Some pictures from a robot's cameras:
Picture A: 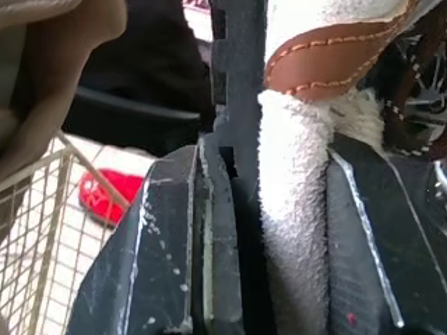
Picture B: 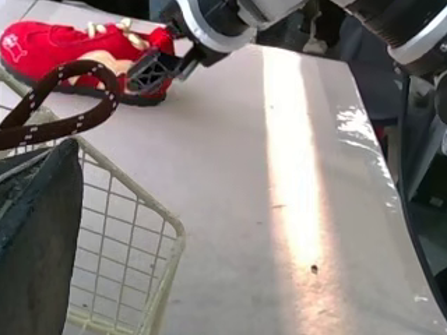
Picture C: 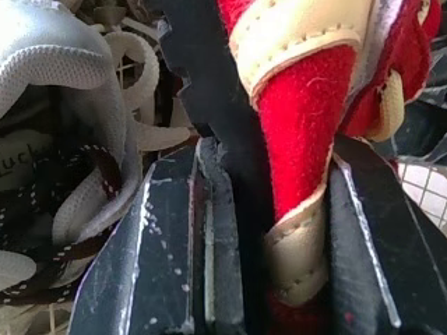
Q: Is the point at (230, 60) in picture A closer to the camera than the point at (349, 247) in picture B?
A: yes
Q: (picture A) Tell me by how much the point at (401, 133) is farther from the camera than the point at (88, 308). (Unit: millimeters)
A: 45
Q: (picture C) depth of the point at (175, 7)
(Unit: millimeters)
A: 77
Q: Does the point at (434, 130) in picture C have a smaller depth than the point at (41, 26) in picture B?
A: yes
